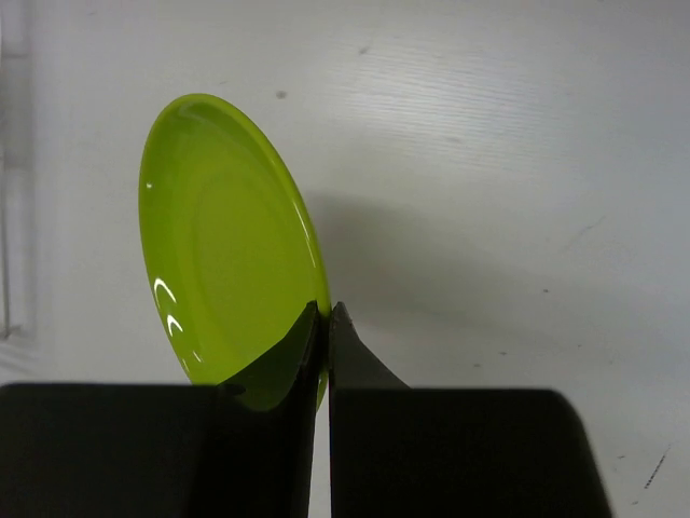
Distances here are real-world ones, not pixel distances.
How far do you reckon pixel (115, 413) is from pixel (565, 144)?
About 0.313 metres
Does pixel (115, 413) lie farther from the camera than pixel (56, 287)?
No
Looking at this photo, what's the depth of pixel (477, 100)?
About 0.293 metres
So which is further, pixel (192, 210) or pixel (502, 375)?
Pixel (502, 375)
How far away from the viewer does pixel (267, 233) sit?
About 0.176 metres
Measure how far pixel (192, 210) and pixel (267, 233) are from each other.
About 0.057 metres
